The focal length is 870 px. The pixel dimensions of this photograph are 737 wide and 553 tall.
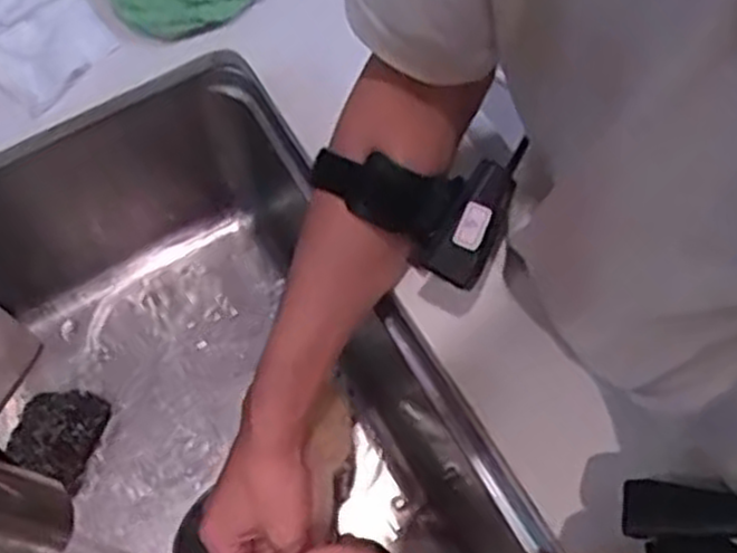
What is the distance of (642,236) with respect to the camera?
14.58 inches

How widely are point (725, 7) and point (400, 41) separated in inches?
7.28

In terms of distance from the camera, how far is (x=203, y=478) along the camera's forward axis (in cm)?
71.8

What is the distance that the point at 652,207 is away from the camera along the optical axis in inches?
13.69

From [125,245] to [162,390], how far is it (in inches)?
5.20

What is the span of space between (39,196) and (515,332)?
368 millimetres

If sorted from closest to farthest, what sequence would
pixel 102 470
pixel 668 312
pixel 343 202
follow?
1. pixel 668 312
2. pixel 343 202
3. pixel 102 470

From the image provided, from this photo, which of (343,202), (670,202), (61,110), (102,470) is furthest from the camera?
(102,470)

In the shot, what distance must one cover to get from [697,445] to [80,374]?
51.1 cm

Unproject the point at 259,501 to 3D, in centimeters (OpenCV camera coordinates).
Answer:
(-7.0, 14.3, 54.7)

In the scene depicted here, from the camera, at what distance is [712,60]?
0.909 ft

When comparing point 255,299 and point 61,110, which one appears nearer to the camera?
point 61,110

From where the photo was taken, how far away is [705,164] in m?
0.312

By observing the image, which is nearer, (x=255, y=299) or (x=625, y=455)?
(x=625, y=455)

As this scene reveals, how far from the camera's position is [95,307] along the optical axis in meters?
0.768

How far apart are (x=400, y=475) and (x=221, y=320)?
0.204 meters

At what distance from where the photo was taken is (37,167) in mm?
620

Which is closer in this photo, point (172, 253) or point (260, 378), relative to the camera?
point (260, 378)

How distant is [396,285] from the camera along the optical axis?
54.6cm

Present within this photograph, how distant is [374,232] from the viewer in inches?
19.92

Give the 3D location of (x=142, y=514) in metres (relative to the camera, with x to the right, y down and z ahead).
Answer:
(-0.187, 0.197, 0.705)

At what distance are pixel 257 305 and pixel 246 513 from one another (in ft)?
0.806

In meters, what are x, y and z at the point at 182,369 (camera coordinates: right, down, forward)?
(-0.162, 0.081, 0.746)
